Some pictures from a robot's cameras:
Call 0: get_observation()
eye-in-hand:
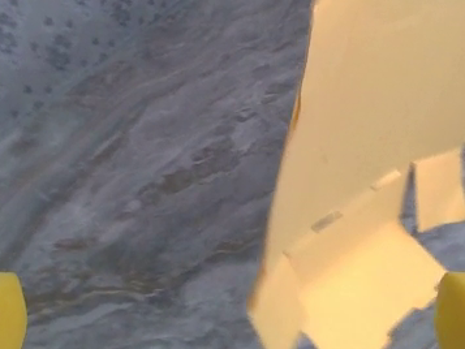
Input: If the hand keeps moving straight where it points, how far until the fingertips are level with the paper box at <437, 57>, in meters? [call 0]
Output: around 0.137 m
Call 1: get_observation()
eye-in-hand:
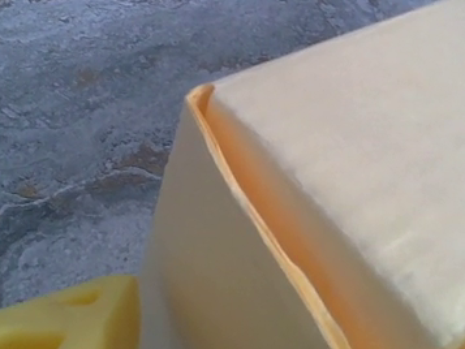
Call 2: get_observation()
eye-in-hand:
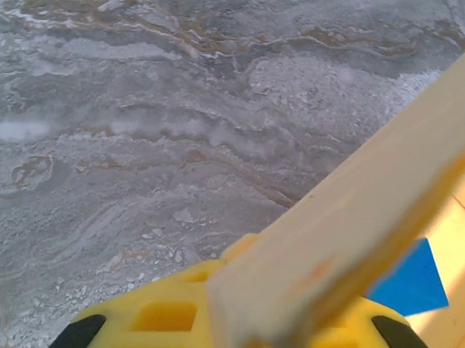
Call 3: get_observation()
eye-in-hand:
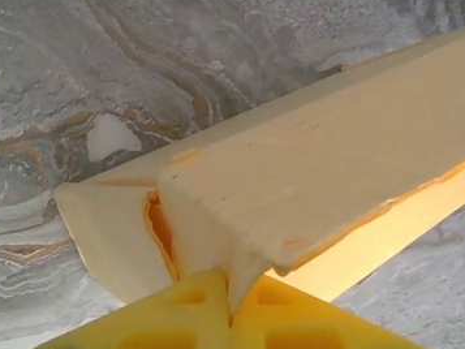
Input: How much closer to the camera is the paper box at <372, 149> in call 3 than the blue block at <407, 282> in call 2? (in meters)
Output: 0.059 m
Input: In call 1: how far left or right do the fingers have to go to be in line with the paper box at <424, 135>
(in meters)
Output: right: 0.026 m
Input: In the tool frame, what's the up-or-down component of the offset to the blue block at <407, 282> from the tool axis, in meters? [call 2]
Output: down: 0.056 m
